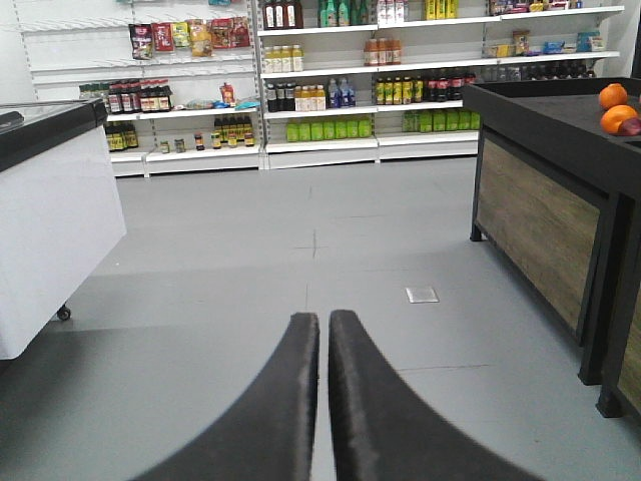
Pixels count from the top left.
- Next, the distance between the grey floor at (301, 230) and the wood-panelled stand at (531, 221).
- about 128 cm
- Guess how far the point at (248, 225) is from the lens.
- about 285 cm
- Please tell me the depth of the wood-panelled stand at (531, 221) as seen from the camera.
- about 177 cm
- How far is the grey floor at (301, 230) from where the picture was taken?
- about 273 cm
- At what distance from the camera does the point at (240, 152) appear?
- about 391 cm
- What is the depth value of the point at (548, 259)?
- about 166 cm
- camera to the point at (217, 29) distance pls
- about 392 cm
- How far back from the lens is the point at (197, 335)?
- about 184 cm
